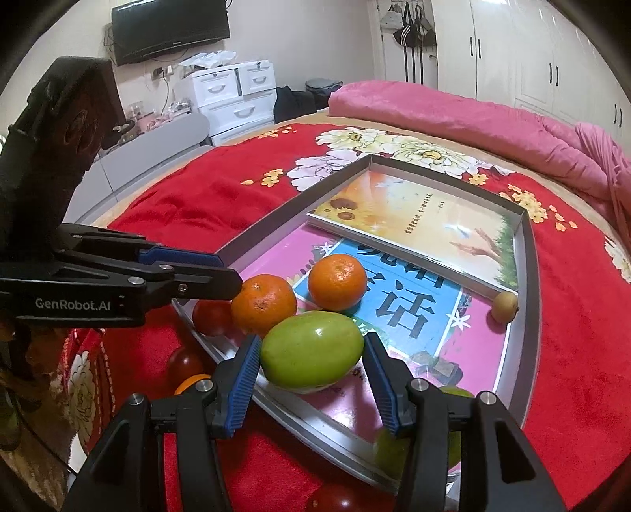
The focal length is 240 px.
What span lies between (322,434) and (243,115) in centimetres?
155.5

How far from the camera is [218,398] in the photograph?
0.070 metres

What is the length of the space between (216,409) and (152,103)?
161.8 centimetres

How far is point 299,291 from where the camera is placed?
18.0cm

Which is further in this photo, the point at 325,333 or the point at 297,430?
the point at 325,333

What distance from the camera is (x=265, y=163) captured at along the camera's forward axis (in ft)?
1.172

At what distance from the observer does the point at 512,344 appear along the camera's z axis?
12.3cm

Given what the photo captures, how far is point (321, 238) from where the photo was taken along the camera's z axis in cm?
22.1

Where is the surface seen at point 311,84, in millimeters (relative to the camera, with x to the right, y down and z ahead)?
(-13, -1775, 1720)

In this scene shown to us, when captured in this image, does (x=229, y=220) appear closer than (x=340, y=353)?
No

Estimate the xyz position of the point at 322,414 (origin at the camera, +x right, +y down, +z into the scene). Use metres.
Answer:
(0.005, 0.076, 0.118)

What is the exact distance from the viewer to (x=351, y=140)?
395 millimetres

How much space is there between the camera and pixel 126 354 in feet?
0.492

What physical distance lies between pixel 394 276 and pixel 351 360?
94 millimetres

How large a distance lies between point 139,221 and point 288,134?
360 mm

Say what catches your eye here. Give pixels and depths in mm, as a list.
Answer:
- shallow grey tray [276, 221]: 215 mm
- green fruit [312, 351]: 107 mm

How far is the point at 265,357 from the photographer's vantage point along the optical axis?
110 millimetres

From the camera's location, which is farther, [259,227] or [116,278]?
[259,227]
